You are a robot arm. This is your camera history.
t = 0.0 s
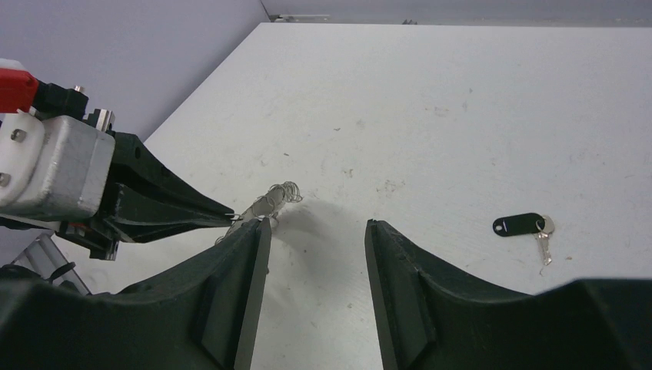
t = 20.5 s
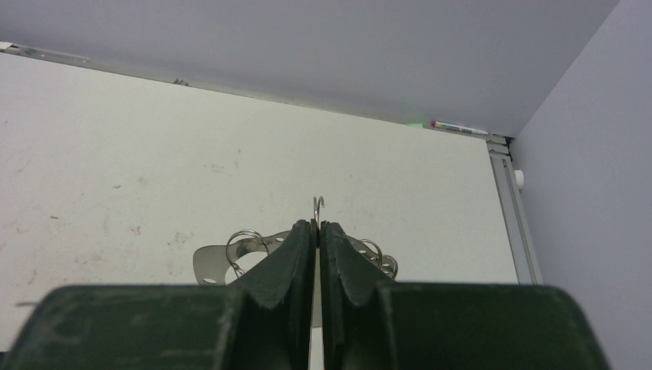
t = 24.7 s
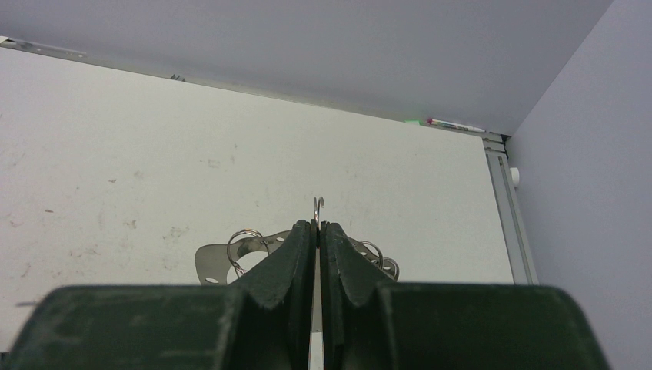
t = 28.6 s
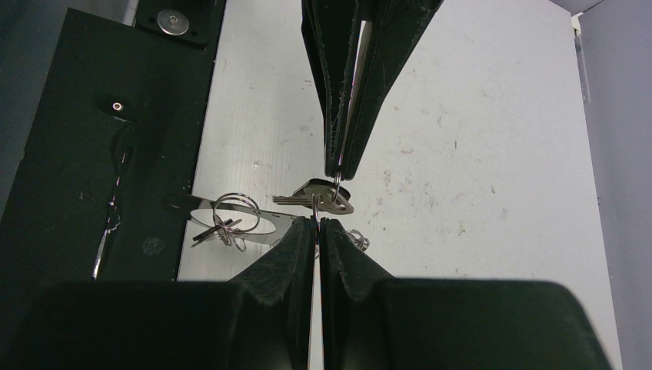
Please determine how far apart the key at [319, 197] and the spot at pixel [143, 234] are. 21.3 centimeters
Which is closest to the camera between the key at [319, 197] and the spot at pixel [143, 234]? the key at [319, 197]
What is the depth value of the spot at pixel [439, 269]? 42.8 centimeters
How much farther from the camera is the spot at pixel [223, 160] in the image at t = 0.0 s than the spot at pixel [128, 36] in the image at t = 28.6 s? 27.8 centimeters
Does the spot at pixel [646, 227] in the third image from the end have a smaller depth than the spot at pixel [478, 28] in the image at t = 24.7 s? yes
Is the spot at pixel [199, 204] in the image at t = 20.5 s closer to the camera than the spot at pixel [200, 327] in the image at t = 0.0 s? no
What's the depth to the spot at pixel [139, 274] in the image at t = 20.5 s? 45.4 centimeters
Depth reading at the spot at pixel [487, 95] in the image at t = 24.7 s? 67.7 centimeters
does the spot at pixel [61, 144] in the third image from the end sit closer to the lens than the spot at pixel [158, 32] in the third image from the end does yes
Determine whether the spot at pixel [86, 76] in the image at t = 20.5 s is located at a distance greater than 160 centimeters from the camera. no
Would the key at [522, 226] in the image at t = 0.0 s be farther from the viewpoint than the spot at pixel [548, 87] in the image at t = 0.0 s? no
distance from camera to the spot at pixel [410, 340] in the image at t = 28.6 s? 3.2 centimeters
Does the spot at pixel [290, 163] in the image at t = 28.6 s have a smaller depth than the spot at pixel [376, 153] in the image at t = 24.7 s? yes
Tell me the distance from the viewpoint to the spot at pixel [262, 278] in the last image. 8.3 centimeters
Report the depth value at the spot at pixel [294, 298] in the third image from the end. 8.0 centimeters
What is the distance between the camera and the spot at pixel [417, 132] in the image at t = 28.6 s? 46.1 centimeters
